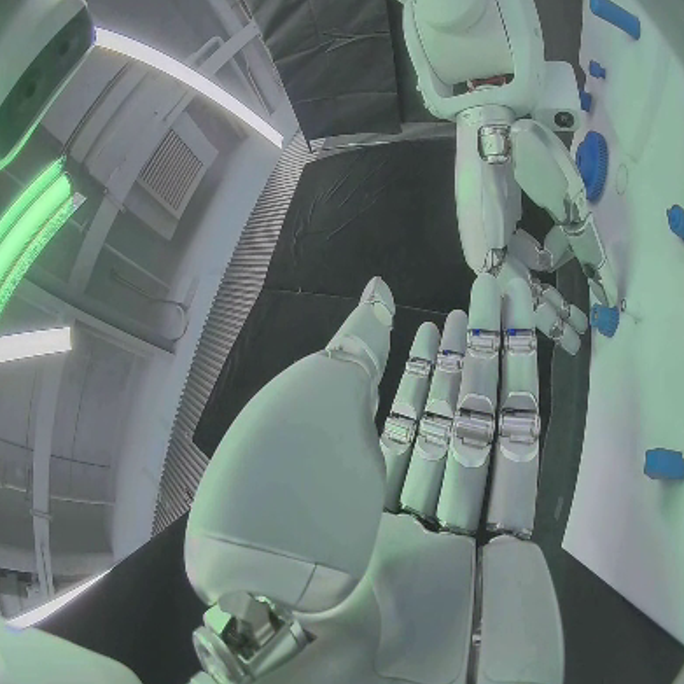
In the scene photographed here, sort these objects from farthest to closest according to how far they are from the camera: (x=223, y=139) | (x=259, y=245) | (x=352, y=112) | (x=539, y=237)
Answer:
(x=223, y=139)
(x=259, y=245)
(x=352, y=112)
(x=539, y=237)

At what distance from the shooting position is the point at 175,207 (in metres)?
1.575

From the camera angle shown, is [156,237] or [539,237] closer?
[539,237]

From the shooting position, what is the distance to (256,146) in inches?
73.76

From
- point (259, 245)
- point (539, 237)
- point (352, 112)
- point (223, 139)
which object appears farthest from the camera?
point (223, 139)

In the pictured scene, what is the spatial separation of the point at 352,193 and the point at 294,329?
24.13 inches

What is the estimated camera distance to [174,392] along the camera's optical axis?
1.479 m

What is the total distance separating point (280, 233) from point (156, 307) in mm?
1189

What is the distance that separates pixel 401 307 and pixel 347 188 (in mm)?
668

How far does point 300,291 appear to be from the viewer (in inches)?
43.12

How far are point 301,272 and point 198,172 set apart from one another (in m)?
1.431

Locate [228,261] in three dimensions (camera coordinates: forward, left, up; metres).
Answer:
(1.675, 0.859, 0.502)

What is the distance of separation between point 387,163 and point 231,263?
3.840ft

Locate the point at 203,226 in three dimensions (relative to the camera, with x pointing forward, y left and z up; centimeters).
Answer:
(169.6, 111.6, 77.2)

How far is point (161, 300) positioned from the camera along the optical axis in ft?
5.290

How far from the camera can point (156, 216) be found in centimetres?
149.7

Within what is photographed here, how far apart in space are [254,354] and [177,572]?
33.05 inches

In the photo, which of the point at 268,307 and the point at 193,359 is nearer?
the point at 268,307

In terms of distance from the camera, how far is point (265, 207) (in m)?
1.591

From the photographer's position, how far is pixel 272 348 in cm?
107.8

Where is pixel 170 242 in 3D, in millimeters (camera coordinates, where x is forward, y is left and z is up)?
(1645, 1412, 693)

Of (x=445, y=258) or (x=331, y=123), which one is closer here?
(x=445, y=258)

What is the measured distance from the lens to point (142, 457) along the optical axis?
1416mm
